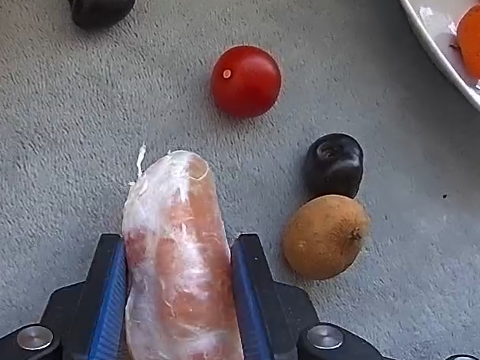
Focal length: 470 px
1. Quick one: is the small red tomato at 246,79 under 0.013 metres wide? Return JSON.
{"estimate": false}
2. How far is the small red tomato at 246,79 from the brown fruit at 323,239 in m? Return JSON.
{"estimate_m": 0.057}
